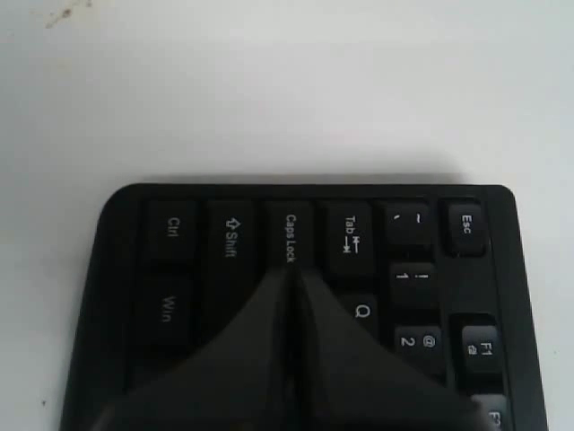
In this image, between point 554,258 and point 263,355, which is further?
point 554,258

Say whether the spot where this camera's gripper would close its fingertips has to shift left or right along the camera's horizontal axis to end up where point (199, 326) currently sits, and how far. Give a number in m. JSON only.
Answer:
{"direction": "left", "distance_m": 0.028}

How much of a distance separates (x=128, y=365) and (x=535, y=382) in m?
0.123

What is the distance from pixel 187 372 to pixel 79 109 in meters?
0.139

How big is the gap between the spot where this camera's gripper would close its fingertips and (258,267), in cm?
2.5

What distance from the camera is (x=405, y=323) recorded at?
136mm

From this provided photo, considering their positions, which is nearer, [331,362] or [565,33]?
[331,362]

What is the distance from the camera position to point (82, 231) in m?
0.160

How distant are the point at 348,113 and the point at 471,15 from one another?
0.072 meters

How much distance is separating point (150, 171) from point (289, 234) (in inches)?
2.44

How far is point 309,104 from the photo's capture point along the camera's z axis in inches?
7.00

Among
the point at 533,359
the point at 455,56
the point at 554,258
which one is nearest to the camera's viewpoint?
the point at 533,359

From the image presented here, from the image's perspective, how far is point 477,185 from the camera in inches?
6.01

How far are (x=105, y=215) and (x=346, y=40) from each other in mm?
118

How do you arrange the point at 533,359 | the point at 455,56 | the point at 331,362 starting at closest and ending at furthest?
the point at 331,362 < the point at 533,359 < the point at 455,56

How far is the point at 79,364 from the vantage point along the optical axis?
13.5cm

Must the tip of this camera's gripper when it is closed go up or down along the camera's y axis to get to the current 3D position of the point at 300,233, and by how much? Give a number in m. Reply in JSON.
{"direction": "up", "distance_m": 0.022}

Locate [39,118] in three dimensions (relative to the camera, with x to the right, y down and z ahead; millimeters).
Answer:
(-94, -30, 170)

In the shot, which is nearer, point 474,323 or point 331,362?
point 331,362

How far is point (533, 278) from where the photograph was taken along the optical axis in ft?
0.537

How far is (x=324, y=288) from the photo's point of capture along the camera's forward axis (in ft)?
0.331

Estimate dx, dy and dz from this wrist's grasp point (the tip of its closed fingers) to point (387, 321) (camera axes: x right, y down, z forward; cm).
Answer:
(3.0, 0.5, 1.7)

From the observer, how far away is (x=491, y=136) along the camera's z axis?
0.584 feet

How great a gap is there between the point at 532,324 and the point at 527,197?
0.174 ft

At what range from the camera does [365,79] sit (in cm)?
18.2

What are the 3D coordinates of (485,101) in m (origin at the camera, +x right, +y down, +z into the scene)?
(0.081, -0.039, 0.182)

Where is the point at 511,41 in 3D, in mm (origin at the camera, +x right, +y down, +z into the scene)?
(96, -66, 190)
